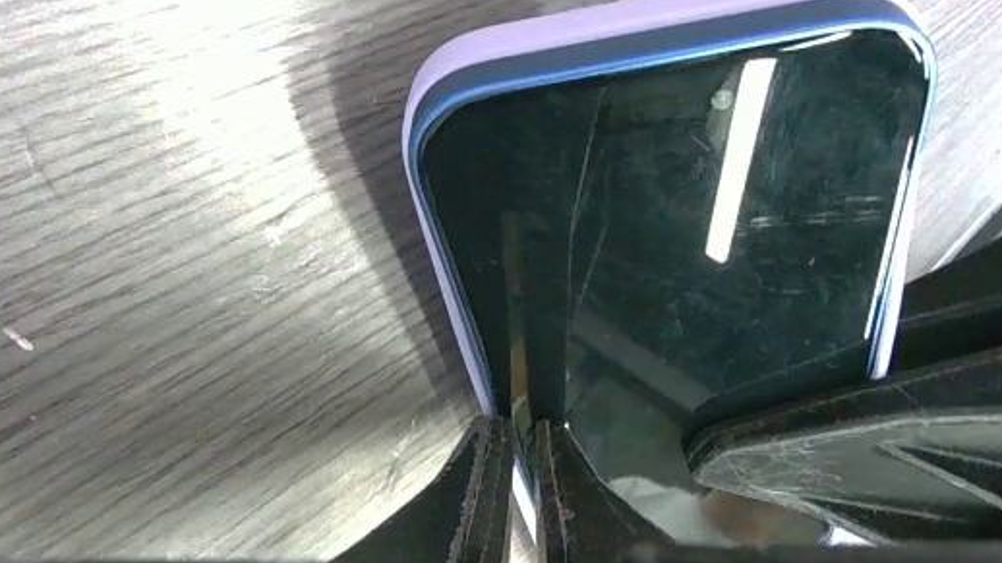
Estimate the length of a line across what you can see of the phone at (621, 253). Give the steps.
Physical span ≈ 7.3 cm
Edge pixels: (444, 289), (914, 194)
Span in pixels = sqrt((914 - 444)^2 + (289 - 194)^2) = 480 px
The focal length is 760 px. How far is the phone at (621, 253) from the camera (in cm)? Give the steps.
Distance = focal length * physical span / span in pixels = 760 * 7.3 / 480 = 11.6 cm
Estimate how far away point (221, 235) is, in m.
0.10
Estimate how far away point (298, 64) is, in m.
0.10
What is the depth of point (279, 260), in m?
0.11
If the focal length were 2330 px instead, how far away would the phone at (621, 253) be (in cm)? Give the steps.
Distance = focal length * physical span / span in pixels = 2330 * 7.3 / 480 = 35.4 cm
